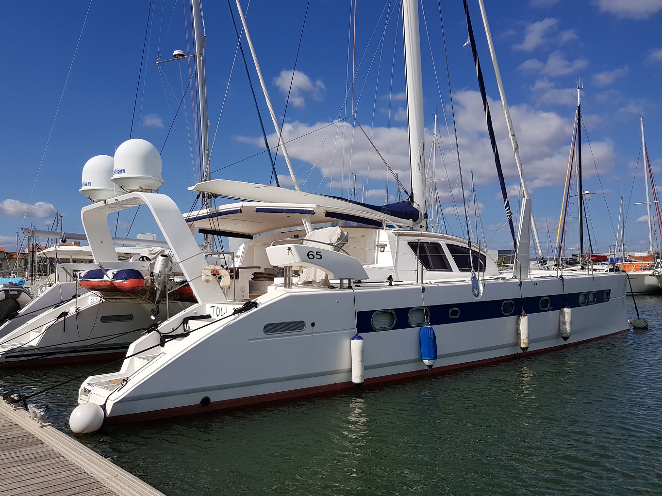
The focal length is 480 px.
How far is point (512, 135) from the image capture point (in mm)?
12764

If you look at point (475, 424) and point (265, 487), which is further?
point (475, 424)

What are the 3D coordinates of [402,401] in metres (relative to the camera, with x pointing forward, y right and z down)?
(7.87, 1.18, 2.54)

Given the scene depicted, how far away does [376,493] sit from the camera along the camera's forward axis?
16.0 ft

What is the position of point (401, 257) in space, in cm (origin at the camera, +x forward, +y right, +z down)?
(1035, 152, 21)

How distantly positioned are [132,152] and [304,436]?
6.50m

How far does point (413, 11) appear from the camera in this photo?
1202 centimetres

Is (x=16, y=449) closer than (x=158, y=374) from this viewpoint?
Yes

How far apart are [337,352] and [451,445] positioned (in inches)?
96.7

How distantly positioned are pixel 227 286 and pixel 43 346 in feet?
19.1

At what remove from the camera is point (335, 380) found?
7983 mm

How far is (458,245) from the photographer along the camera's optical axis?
1163cm

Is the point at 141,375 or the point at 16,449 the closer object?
the point at 16,449

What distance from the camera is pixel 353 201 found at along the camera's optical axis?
10.6 m

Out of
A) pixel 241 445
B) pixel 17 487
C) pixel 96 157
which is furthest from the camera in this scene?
pixel 96 157

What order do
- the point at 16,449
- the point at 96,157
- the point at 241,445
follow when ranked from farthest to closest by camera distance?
1. the point at 96,157
2. the point at 241,445
3. the point at 16,449

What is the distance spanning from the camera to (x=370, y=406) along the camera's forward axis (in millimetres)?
7592

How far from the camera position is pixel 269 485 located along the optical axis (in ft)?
16.4

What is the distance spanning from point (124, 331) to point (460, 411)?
8.62m

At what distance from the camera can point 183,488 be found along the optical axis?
4926 millimetres

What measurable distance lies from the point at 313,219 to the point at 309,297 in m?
3.26

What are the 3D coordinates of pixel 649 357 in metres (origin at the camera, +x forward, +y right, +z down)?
(11.84, 7.84, 2.70)

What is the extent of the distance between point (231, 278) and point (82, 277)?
10.8 ft
